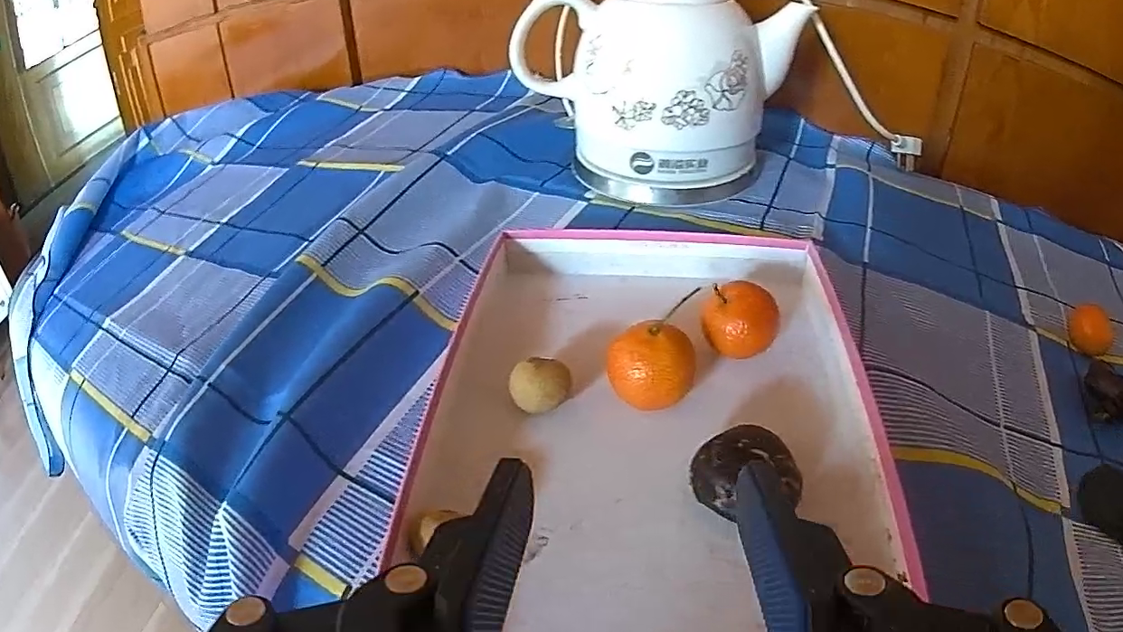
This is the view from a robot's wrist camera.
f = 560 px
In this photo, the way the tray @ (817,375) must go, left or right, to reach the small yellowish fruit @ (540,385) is left.
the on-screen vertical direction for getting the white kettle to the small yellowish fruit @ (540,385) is down
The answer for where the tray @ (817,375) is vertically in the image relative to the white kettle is down.
